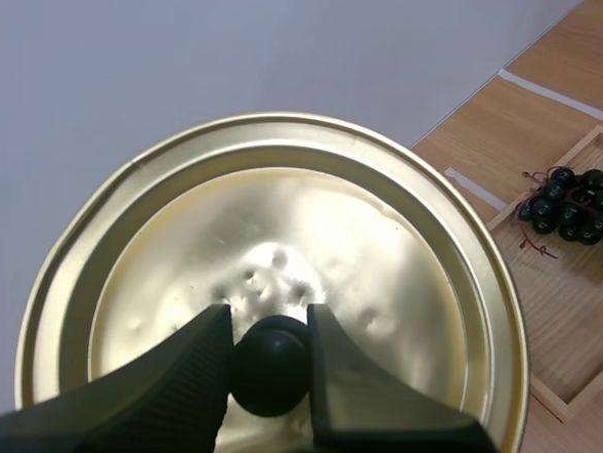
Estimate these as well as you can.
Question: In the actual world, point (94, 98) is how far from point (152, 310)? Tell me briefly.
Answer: Estimated: 17.6 cm.

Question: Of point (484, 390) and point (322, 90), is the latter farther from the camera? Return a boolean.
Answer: True

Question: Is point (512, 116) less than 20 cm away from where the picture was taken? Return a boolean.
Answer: False

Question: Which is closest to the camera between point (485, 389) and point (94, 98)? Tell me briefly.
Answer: Looks like point (485, 389).

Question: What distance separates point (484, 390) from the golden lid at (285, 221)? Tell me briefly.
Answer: ~8.9 cm

